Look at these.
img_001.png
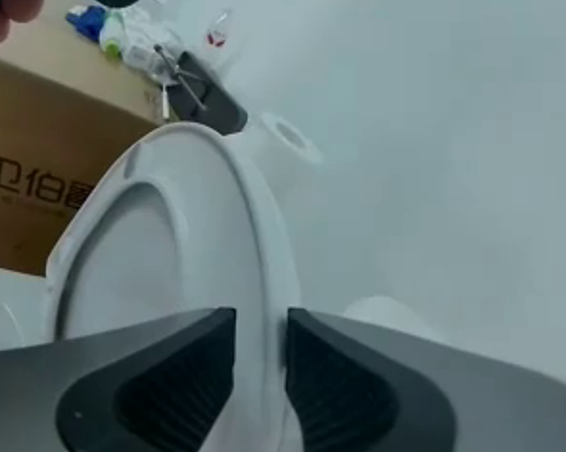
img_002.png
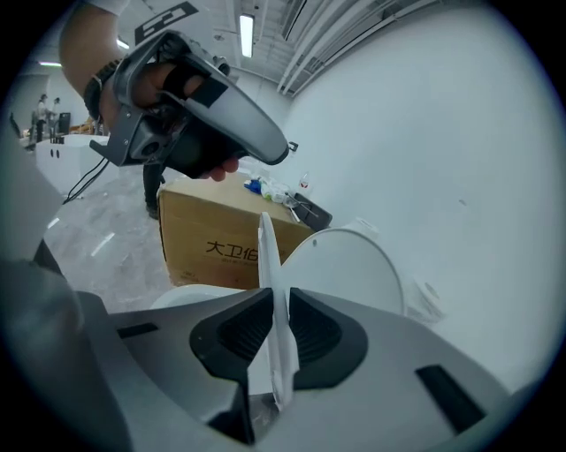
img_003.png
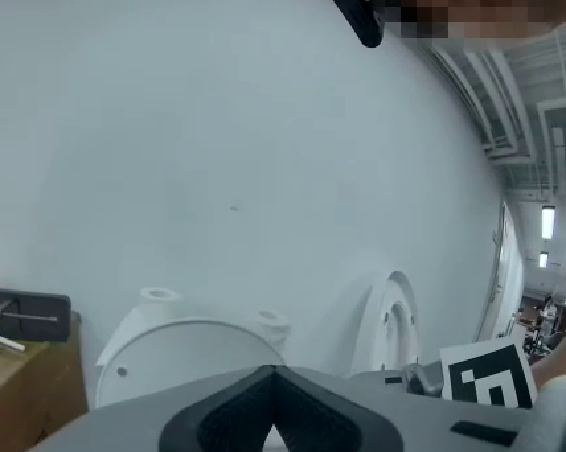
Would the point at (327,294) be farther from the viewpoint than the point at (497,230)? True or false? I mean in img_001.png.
True

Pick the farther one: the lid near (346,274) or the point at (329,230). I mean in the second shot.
The point at (329,230)

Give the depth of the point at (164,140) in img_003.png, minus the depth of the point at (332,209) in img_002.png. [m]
-0.255 m

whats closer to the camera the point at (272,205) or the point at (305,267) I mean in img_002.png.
The point at (305,267)

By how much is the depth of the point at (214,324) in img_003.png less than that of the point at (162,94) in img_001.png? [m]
0.288 m

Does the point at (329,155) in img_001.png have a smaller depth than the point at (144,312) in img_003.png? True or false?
False

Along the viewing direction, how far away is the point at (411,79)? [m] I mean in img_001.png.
0.398 m

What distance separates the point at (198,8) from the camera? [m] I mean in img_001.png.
1.378 m

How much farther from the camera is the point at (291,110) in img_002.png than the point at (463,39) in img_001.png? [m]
2.153 m

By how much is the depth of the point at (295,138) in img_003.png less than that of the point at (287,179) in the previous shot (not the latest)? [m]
0.988 m

